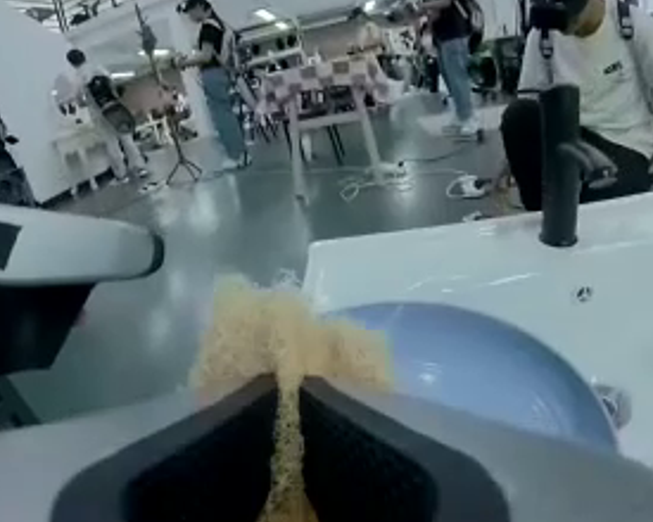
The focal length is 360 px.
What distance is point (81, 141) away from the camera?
11.592ft

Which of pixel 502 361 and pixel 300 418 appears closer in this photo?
pixel 300 418

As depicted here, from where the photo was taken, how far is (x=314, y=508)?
4.29 inches

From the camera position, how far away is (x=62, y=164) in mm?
3498

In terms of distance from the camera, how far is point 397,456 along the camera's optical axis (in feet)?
0.234

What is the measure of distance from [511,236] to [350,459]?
0.395 metres

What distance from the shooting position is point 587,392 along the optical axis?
19.0 centimetres

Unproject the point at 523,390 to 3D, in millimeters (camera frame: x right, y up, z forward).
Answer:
(127, -86, 220)

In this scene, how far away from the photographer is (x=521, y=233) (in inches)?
16.12

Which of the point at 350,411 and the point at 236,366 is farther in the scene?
the point at 236,366

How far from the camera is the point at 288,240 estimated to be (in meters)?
1.731

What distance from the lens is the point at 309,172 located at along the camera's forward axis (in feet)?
8.034

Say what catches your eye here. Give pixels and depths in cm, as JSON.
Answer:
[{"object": "sponge", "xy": [276, 335], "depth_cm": 11.7}, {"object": "plate", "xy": [480, 354], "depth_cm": 25.0}]

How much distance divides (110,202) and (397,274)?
3.354 meters

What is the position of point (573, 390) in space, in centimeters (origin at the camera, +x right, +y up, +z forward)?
(15.0, -8.2, 19.7)

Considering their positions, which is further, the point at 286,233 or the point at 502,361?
the point at 286,233

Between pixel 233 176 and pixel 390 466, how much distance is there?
2902mm

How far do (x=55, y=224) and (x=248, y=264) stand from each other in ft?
5.038
